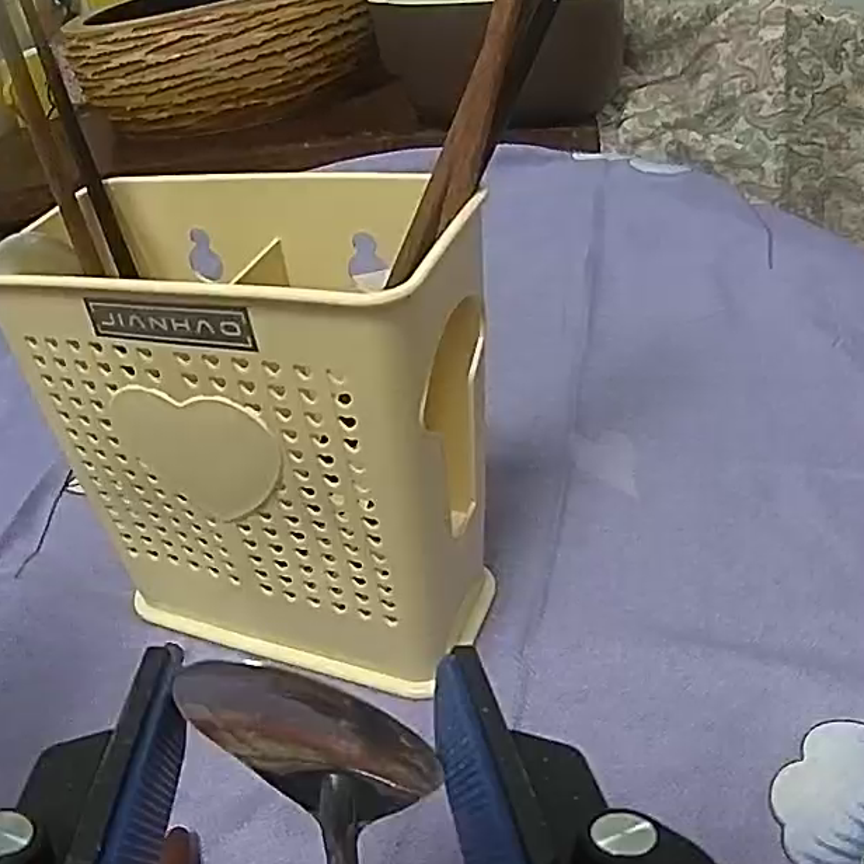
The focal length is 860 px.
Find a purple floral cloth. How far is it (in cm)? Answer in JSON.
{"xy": [836, 594], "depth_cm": 27.1}
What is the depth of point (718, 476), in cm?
32.9
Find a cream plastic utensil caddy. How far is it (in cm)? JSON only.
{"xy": [267, 422], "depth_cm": 22.4}
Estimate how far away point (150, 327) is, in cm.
22.0
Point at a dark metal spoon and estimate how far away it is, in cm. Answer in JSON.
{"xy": [321, 745], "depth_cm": 12.1}
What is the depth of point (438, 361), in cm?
22.6
